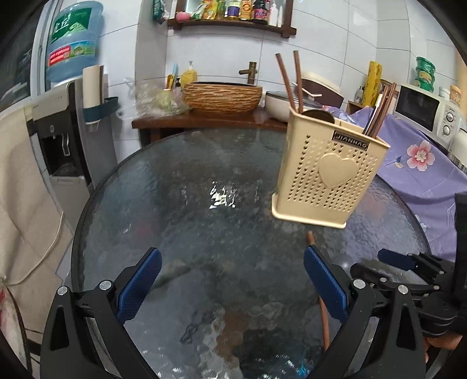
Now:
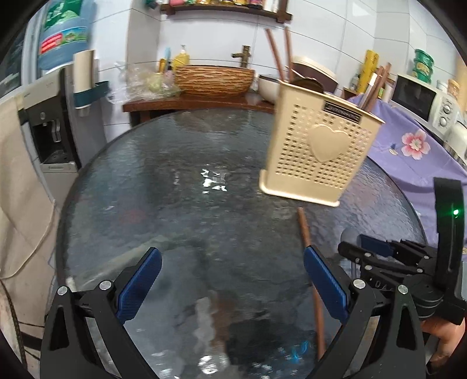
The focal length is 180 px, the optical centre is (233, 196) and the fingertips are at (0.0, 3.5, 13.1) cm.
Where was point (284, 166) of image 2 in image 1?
[295, 193]
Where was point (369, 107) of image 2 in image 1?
[376, 129]
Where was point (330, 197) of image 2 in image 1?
[338, 220]
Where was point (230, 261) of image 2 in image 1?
[239, 278]
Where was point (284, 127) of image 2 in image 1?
[295, 157]
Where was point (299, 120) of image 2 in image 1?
[310, 150]
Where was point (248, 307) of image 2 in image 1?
[257, 323]
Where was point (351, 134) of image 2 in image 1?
[359, 161]
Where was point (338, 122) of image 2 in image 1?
[347, 150]
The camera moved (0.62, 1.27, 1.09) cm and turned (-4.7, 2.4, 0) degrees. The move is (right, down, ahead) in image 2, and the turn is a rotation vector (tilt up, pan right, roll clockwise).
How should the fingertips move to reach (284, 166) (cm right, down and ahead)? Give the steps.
Same point in image 1: (295, 193)
Lens distortion: too large to triangulate
Estimated depth ~ 22.9 cm
Right of the camera ~ 6.8 cm
Down from the camera ~ -3.9 cm
From the fingertips = (right, down, depth) - fingertips = (6.8, -3.9, 22.9) - (0.0, 3.5, 13.1) = (6.8, -7.4, 9.8) cm
Would the fingertips close on that exact spot? no
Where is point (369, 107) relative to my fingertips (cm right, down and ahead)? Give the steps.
Same point in image 1: (376, 129)
Lens distortion: too large to triangulate
Estimated depth ~ 18.2 cm
Right of the camera ~ 20.1 cm
Down from the camera ~ -13.1 cm
From the fingertips = (right, down, depth) - fingertips = (20.1, -13.1, 18.2) - (0.0, 3.5, 13.1) = (20.1, -16.6, 5.1) cm
Would the fingertips close on that exact spot? no
